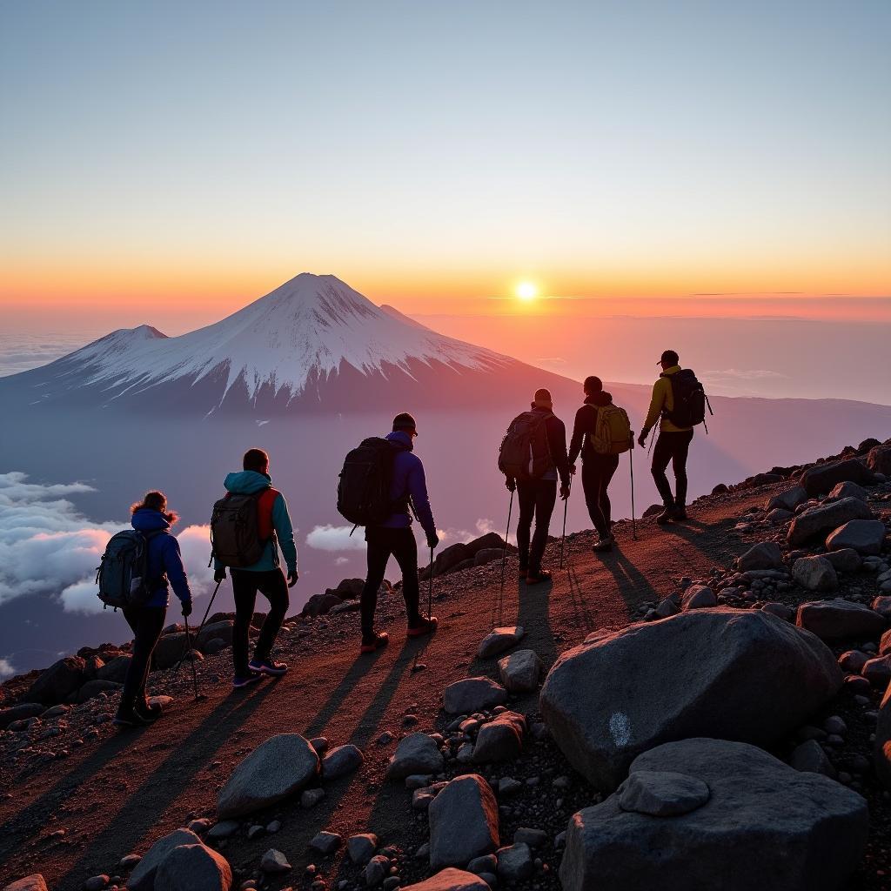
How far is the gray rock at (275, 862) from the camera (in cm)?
397.5
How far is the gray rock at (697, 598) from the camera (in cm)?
585.2
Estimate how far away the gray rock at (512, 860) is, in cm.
335.9
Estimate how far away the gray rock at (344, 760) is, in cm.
491.8
